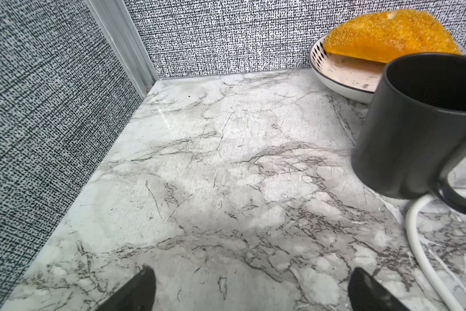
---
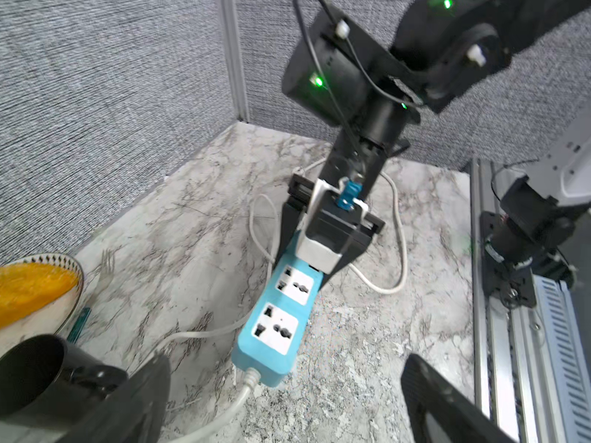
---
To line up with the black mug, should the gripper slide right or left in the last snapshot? left
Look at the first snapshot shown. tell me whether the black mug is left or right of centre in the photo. right
